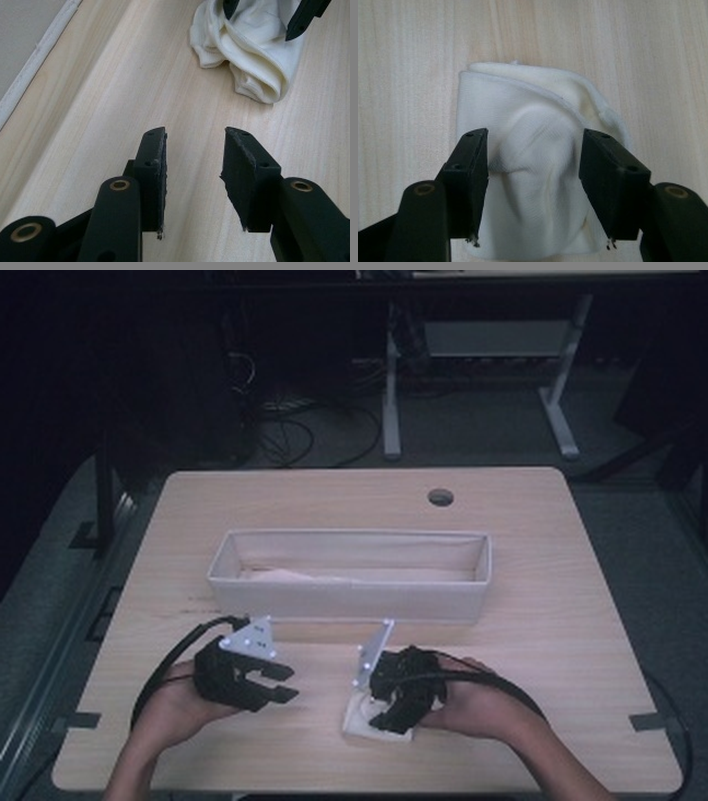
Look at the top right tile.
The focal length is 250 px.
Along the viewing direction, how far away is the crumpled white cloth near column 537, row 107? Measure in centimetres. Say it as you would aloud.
Nine centimetres

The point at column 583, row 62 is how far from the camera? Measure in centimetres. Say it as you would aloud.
Fourteen centimetres

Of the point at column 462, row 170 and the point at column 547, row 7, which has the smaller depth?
The point at column 462, row 170

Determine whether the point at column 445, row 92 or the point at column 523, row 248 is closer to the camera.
The point at column 523, row 248

